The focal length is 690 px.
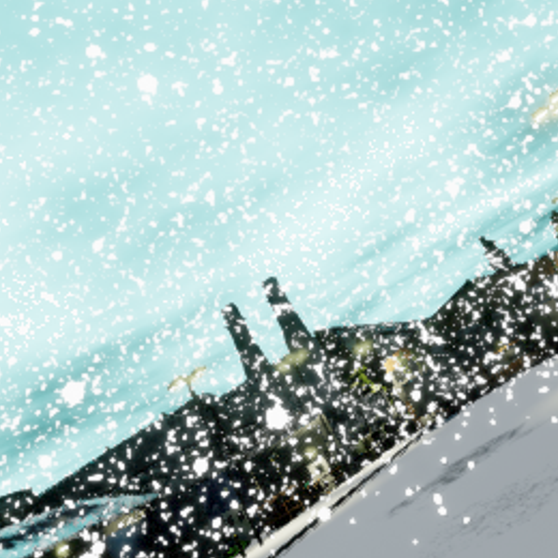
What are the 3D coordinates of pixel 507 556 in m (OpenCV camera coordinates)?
(3.50, 4.11, 10.54)

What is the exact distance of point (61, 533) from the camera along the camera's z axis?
141ft

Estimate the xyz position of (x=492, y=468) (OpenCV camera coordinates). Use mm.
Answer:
(6088, 5209, 19365)

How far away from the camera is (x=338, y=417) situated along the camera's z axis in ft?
186

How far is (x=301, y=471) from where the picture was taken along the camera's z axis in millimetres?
55277

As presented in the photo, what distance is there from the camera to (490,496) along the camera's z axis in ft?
51.7

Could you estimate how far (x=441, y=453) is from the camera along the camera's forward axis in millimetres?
32660

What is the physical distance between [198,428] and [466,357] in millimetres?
29500

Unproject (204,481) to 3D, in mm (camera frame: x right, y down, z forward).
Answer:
(-4739, 14000, 52333)

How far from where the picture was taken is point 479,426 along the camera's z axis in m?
34.9

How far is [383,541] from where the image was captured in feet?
61.2

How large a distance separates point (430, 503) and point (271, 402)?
1881 inches

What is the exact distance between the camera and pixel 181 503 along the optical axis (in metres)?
50.0

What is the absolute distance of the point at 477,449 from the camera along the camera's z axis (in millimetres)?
25804

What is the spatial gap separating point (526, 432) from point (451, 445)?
11742mm

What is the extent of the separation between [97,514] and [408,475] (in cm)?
2320
